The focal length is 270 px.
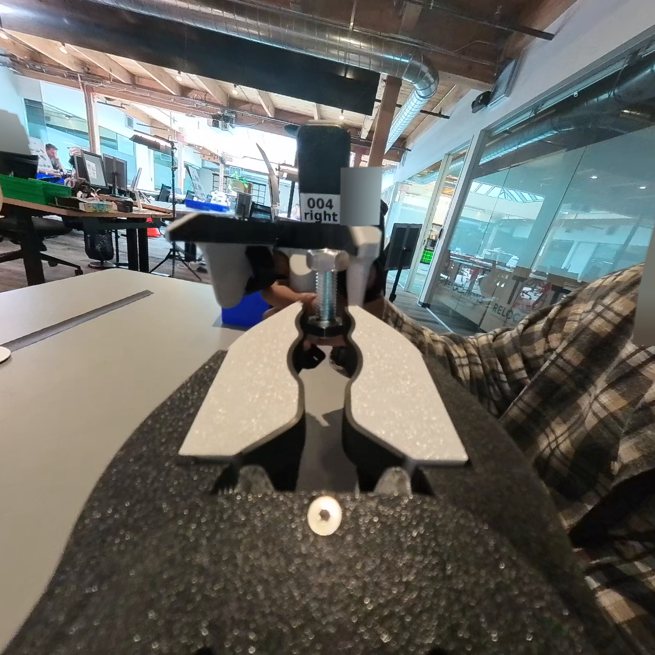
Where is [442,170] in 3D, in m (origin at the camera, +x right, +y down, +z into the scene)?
(1.903, -2.595, 4.529)

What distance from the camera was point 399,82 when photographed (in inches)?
132.00

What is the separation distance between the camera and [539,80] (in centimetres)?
257.7

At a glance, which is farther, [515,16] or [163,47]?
[163,47]

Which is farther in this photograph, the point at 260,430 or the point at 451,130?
the point at 451,130

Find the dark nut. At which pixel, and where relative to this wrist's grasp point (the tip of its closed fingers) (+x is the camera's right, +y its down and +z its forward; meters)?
(324, 329), offset (-0.001, 0.011, -0.020)

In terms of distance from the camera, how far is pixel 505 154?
125.74 inches

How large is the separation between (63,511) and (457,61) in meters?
4.758

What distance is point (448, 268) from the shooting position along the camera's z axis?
3.928m

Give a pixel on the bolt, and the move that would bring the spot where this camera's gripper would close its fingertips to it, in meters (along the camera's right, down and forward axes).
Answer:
[326,283], offset (0.001, -0.009, -0.024)

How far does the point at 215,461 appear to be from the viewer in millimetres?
62

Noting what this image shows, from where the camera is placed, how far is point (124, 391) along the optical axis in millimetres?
317

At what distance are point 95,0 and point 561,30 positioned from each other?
4671 mm

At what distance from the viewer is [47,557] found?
169mm

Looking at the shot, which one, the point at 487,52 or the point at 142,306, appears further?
the point at 487,52

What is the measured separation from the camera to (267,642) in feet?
0.121

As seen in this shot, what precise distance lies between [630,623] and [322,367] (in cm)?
37.5

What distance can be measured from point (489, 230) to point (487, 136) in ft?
4.356

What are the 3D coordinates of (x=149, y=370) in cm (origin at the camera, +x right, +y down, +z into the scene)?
(-23.3, 5.7, 35.9)
